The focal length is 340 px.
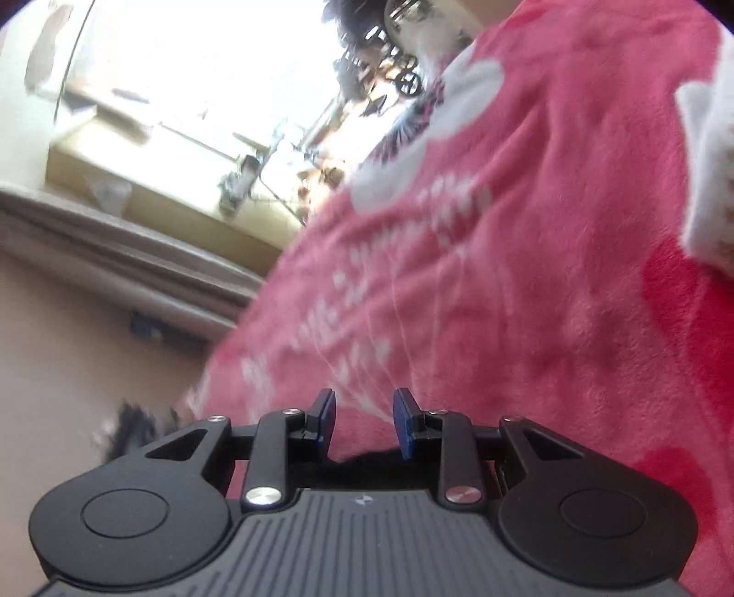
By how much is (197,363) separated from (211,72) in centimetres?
229.6

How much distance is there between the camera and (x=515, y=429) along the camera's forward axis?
81 millimetres

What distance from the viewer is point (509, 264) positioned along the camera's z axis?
0.16 meters

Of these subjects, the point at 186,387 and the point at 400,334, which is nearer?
the point at 400,334

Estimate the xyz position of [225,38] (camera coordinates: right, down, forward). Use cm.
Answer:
(-110.0, -219.2, 187.5)

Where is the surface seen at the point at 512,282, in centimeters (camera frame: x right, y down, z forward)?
(6.9, -1.6, 15.2)

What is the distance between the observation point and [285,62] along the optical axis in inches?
83.44

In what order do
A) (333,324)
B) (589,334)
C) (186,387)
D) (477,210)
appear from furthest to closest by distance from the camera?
(186,387), (333,324), (477,210), (589,334)

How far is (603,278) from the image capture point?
114 mm

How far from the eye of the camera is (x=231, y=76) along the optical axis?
6.967 feet

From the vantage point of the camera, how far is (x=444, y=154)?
22.6 centimetres

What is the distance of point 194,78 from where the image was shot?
2.05 meters

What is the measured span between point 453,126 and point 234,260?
1631 mm

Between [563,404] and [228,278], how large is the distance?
159.2 centimetres

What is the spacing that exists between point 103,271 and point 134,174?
615 millimetres

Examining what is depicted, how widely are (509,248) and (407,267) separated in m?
0.08

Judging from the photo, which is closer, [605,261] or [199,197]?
[605,261]

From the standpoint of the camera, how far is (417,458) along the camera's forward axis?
0.09 meters

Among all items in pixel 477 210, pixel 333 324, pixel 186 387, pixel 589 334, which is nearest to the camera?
pixel 589 334

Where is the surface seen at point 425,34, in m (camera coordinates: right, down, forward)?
(0.250, -1.158, 1.045)

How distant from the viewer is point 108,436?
45.8cm
